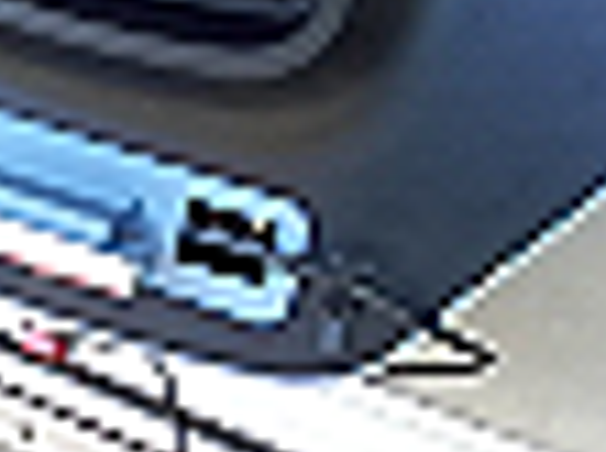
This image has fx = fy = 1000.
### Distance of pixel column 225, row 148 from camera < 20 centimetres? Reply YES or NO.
NO

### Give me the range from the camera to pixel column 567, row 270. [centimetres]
Close to 70.8 centimetres.

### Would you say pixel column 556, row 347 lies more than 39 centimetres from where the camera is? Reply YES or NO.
YES

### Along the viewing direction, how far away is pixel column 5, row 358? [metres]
Roughly 0.944 metres.

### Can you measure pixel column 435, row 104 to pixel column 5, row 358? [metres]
Roughly 0.669 metres in a straight line.

